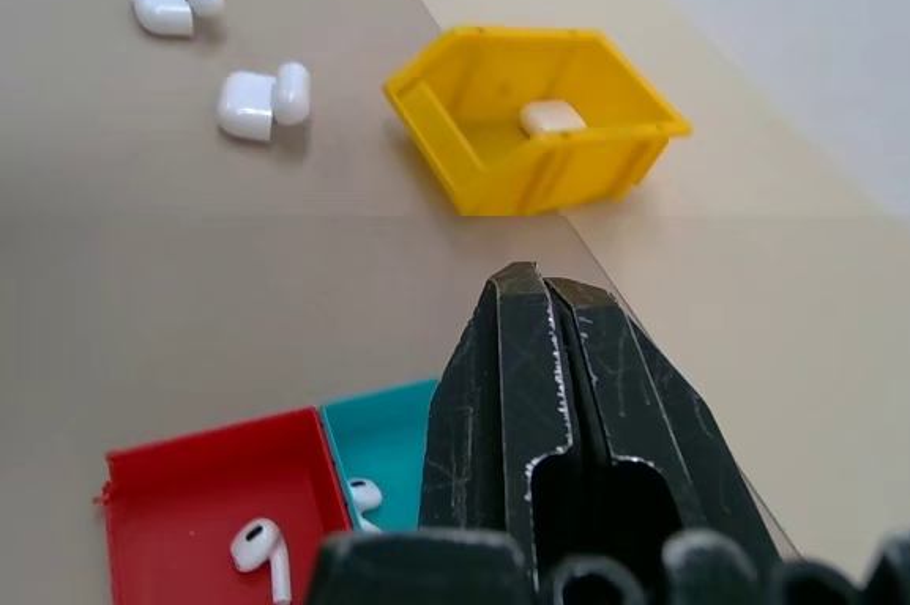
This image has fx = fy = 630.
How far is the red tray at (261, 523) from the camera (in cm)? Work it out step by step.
Actual span ≈ 8.1 cm
Edges: (111, 558), (344, 505)
Span in the image = √((344 - 111)² + (558 - 505)²) = 239 px
Distance from the camera = focal length × actual span / span in the image = 630 × 8.1 / 239 = 21.4 cm
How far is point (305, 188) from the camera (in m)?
0.363
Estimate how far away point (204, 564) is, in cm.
22.2
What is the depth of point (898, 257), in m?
0.576
